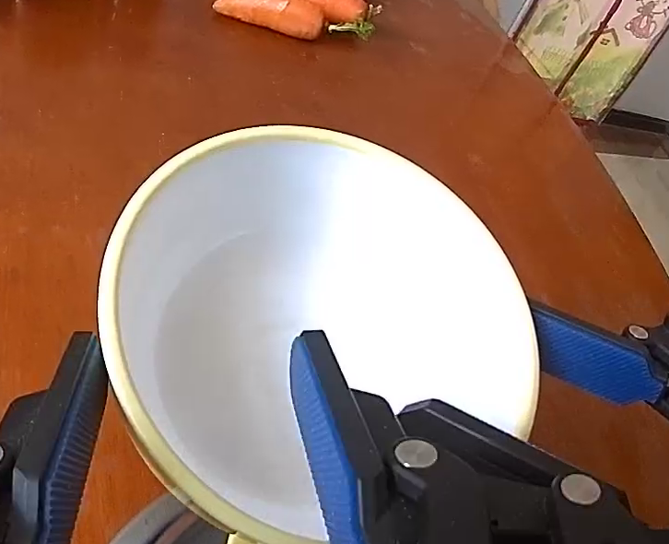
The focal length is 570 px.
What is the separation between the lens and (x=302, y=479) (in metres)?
0.133

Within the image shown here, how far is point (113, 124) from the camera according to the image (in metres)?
0.313

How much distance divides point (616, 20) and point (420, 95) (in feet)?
6.305

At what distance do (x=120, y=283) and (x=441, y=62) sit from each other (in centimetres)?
47.5

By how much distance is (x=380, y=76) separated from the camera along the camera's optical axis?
0.454 meters

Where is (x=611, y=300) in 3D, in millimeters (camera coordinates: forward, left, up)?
(412, -222, -28)

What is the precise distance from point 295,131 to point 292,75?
280 mm

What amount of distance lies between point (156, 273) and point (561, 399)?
0.289 metres

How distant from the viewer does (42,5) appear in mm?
351

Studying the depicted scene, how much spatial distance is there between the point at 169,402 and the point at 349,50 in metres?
0.402

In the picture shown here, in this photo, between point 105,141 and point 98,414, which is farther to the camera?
point 105,141

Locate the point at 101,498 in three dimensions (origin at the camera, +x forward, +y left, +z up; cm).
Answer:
(20.3, 8.8, -9.5)

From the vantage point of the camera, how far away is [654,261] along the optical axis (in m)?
0.477

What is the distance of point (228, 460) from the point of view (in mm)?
127

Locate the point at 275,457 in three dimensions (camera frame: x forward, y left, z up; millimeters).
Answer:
(136, 13, -47)

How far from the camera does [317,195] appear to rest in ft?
0.536

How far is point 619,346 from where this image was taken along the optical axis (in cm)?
14.8

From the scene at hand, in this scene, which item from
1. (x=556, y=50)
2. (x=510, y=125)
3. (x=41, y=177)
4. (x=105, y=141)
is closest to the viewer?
(x=41, y=177)

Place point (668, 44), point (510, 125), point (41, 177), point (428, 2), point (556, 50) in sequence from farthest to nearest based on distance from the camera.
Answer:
1. point (668, 44)
2. point (556, 50)
3. point (428, 2)
4. point (510, 125)
5. point (41, 177)

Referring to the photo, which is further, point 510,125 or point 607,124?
point 607,124

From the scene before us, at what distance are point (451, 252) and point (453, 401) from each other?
4.3 centimetres

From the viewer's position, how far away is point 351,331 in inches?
6.52
